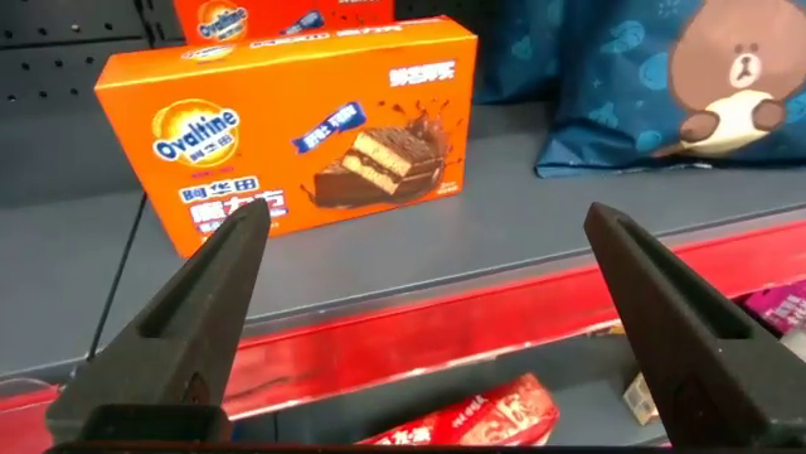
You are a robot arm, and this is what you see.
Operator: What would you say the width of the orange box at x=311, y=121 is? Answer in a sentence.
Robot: To grasp the orange box at x=311, y=121, the gripper must open about 11.8 cm.
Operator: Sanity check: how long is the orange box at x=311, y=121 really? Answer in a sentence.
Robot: The estimated length of the orange box at x=311, y=121 is 19.9 cm.
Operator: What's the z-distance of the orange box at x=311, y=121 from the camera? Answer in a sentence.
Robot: The orange box at x=311, y=121 is at a depth of 23.7 cm.
